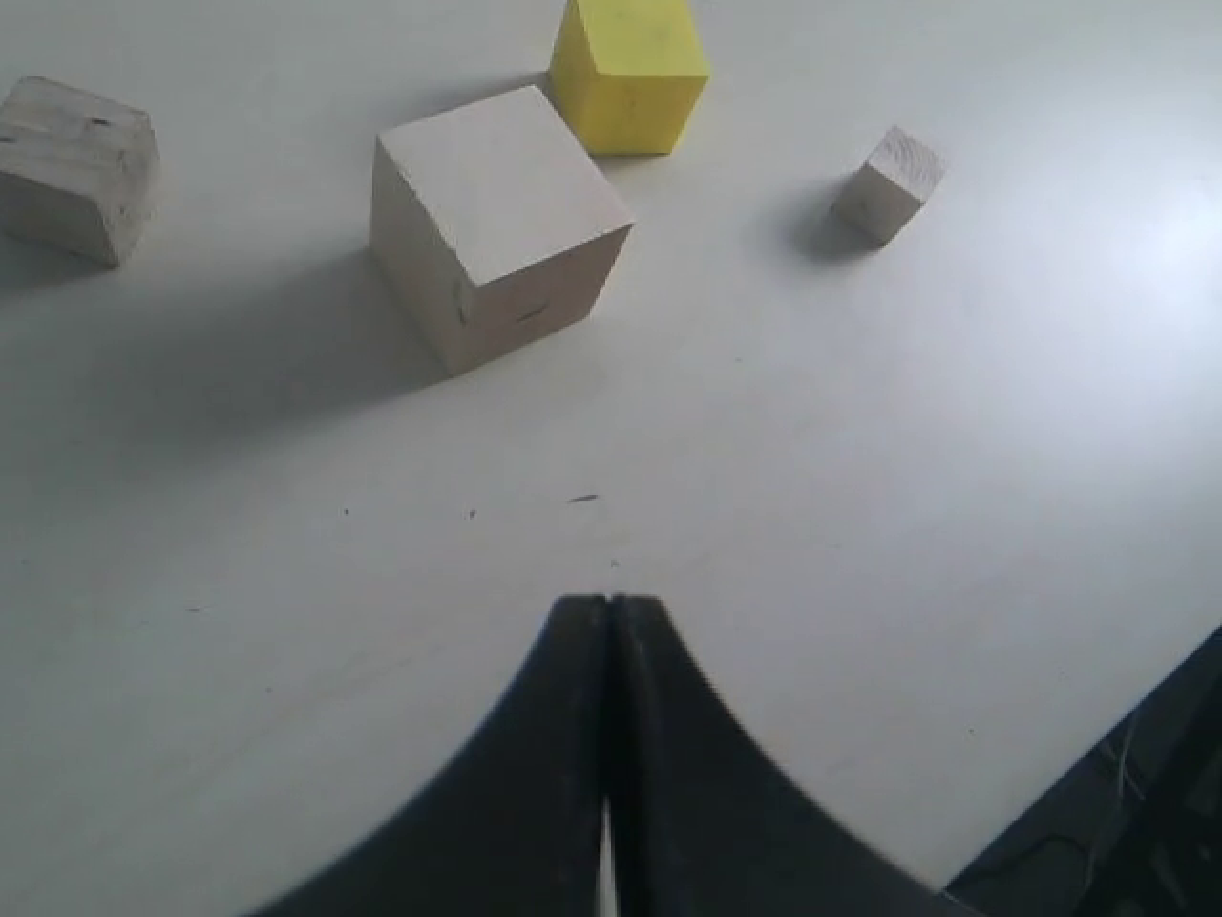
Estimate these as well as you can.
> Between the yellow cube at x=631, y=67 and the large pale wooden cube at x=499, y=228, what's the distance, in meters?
0.136 m
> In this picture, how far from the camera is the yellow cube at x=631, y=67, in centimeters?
45.8 cm
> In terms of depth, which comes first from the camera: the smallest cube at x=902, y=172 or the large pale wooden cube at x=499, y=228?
The large pale wooden cube
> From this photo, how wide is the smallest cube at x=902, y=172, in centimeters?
3.8 cm
